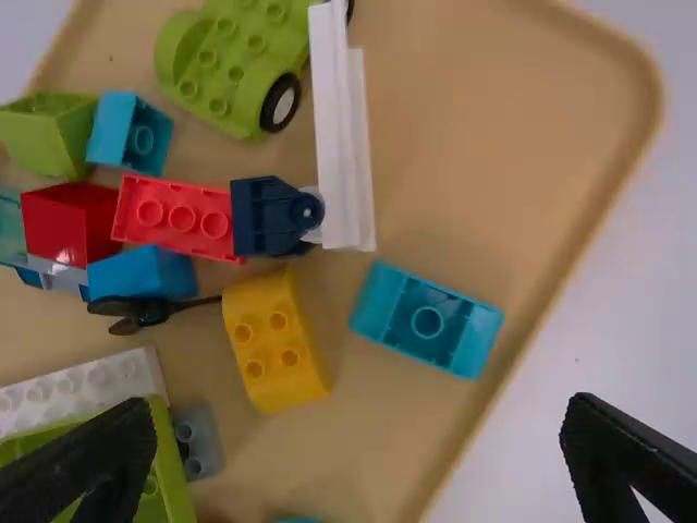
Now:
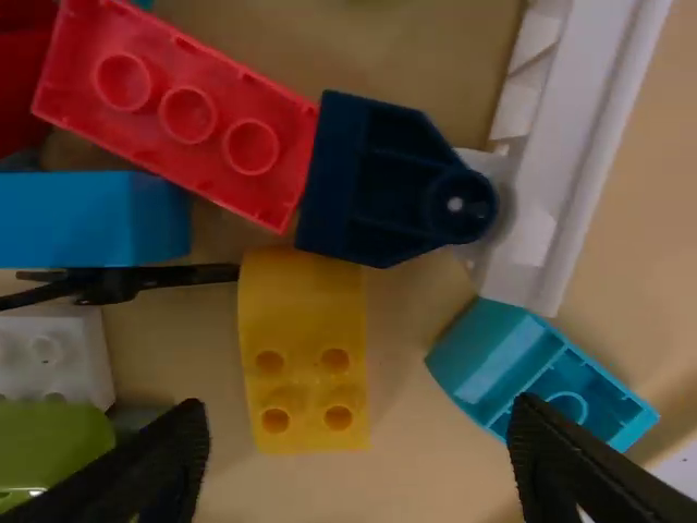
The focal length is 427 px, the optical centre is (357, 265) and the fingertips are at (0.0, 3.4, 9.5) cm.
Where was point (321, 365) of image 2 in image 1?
[271, 328]
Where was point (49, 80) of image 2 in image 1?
[117, 221]
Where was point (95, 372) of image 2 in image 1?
[154, 378]
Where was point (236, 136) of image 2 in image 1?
[206, 221]
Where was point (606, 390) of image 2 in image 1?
[451, 301]
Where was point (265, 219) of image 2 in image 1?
[227, 258]
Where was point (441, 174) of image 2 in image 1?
[290, 200]
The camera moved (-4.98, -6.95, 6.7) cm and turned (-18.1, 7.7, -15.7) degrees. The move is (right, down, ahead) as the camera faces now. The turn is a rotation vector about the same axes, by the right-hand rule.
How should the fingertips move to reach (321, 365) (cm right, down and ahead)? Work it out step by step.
Match in image 1: (271, 328)
Lens distortion: small
With the camera's turn undone = (271, 328) rotated by (18.1, -7.7, 15.7) degrees = (212, 158)
Disparity in y = 158 - 365 = -207 px
Pixels from centre = 158 - 265 = -107 px
Depth = (focal length * move down - pixels from centre * move ahead) / disparity = (427 * (-6.95) - (-107) * 6.7) / (-207) = (-2967.65 - (-716.9)) / (-207) = -2250.75 / (-207) = 10.9 cm
Right of the camera = (x - centre x) * depth / focal length = (321 - 357) * 10.9 / 427 = -0.9 cm
Down from the camera = (y - centre y) * depth / focal length = (365 - 265) * 10.9 / 427 = 2.6 cm
From the fingertips = (right, down, depth) - fingertips = (-0.9, 2.6, 10.9) - (0.0, 3.4, 9.5) = (-0.9, -0.8, 1.4) cm
Would closing now pinch that exact spot? no
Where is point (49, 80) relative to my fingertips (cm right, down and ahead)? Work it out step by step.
Match in image 1: (117, 221)
Lens distortion: small
With the camera's turn undone = (117, 221) rotated by (18.1, -7.7, 15.7) degrees = (46, -26)
Disparity in y = -26 - 80 = -106 px
Pixels from centre = -26 - 265 = -291 px
Depth = (focal length * move down - pixels from centre * move ahead) / disparity = (427 * (-6.95) - (-291) * 6.7) / (-106) = (-2967.65 - (-1949.7)) / (-106) = -1017.95 / (-106) = 9.6 cm
Right of the camera = (x - centre x) * depth / focal length = (49 - 357) * 9.6 / 427 = -6.9 cm
Down from the camera = (y - centre y) * depth / focal length = (80 - 265) * 9.6 / 427 = -4.2 cm
From the fingertips = (right, down, depth) - fingertips = (-6.9, -4.2, 9.6) - (0.0, 3.4, 9.5) = (-6.9, -7.6, 0.1) cm
Would closing now pinch that exact spot? no
